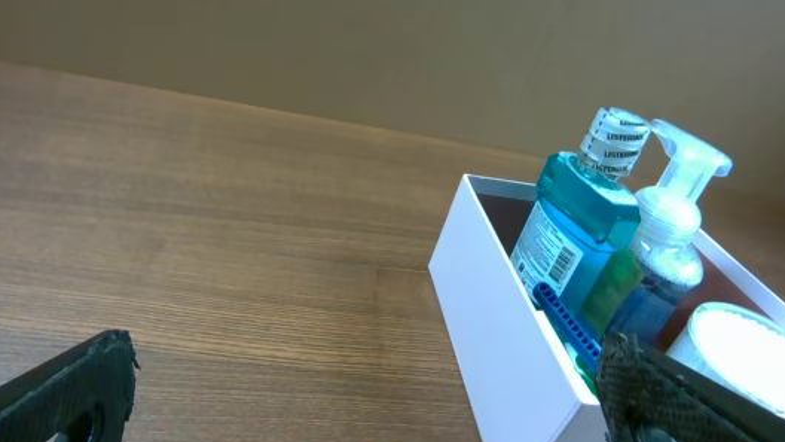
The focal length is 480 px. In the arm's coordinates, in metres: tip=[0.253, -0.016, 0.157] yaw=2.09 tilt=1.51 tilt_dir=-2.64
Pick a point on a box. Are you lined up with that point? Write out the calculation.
Box: at (537, 411)
Going straight down, the gripper lands: below the picture
Offset right in the picture ~ 0.108 m
Offset up in the picture ~ 0.078 m
Picture right, in the arm's axes = (cos(yaw), sin(yaw)) = (cos(2.09), sin(2.09)) = (-0.496, 0.868)
Picture up, in the arm's axes = (-sin(yaw), cos(yaw)) = (-0.868, -0.496)
Move = offset right * picture right + offset up * picture up = 0.108 * (-0.496, 0.868) + 0.078 * (-0.868, -0.496) = (-0.121, 0.055) m
New position = tip + move = (0.253, -0.016) + (-0.121, 0.055) = (0.132, 0.039) m
Distance to move = sqrt((-0.121)**2 + 0.055**2) = 0.133 m
Lined up (within 0.02 m)? 0.133 >= 0.02, so no
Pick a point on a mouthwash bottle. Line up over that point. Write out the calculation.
Mouthwash bottle: at (583, 218)
Going straight down, the gripper lands: below the picture
Offset right in the picture ~ 0.152 m
Offset up in the picture ~ 0.184 m
Picture right, in the arm's axes = (cos(yaw), sin(yaw)) = (cos(2.09), sin(2.09)) = (-0.496, 0.868)
Picture up, in the arm's axes = (-sin(yaw), cos(yaw)) = (-0.868, -0.496)
Move = offset right * picture right + offset up * picture up = 0.152 * (-0.496, 0.868) + 0.184 * (-0.868, -0.496) = (-0.235, 0.041) m
New position = tip + move = (0.253, -0.016) + (-0.235, 0.041) = (0.018, 0.025) m
Distance to move = sqrt((-0.235)**2 + 0.041**2) = 0.239 m
Lined up before moving (within 0.02 m)? 0.239 >= 0.02, so no
